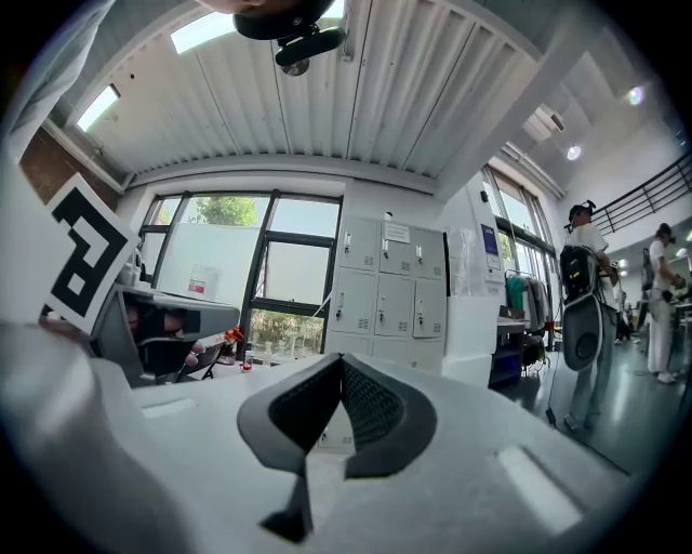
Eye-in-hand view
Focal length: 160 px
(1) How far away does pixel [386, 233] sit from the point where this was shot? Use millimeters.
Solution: 1231 mm.
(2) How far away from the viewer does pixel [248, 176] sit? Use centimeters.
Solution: 174.6 cm.
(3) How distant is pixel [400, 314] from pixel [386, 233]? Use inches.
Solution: 24.5 in.
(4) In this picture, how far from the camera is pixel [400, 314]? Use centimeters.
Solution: 110.9 cm.
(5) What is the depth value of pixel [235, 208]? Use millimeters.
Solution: 1989 mm.
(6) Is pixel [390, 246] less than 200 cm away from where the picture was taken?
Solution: Yes.
